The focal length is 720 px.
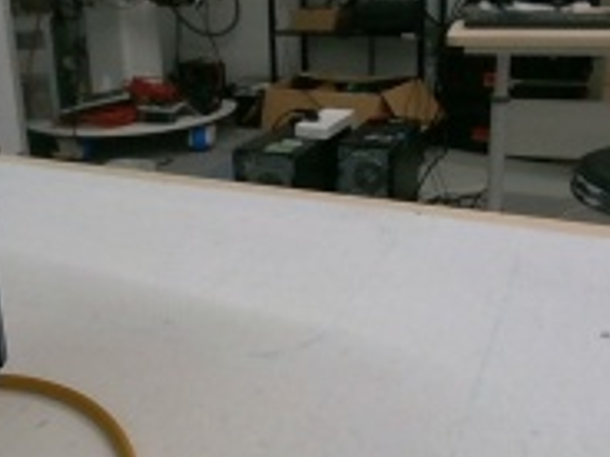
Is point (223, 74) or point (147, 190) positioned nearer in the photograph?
point (147, 190)

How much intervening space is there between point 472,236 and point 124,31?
2967 mm

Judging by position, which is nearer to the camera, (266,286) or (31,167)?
(266,286)

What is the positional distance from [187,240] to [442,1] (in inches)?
115.27

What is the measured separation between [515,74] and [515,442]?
2.628 metres

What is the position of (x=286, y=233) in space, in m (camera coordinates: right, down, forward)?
(-0.013, 0.003, 0.463)

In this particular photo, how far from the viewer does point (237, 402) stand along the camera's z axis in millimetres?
291

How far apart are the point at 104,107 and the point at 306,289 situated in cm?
285.9

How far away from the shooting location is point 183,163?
9.568 ft

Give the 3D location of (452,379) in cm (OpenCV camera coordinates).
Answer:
(6.1, 6.2, 30.8)

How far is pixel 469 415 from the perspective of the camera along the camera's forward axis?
28.4 cm

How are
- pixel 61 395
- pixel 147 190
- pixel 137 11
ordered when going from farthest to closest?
1. pixel 137 11
2. pixel 147 190
3. pixel 61 395

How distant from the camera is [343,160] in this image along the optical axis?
6.109ft

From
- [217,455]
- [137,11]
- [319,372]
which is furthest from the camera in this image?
[137,11]

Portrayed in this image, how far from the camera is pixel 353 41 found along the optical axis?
134.14 inches

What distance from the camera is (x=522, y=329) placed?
0.345m

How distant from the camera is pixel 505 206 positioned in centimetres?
212.2

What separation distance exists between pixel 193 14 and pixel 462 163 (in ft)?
5.436

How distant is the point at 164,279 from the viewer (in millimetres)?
398

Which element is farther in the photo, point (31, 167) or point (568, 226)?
point (31, 167)

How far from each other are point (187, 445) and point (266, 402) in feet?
0.127

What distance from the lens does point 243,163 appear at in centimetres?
176.8

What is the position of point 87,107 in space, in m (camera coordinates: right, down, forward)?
(-0.939, -0.522, 3.030)
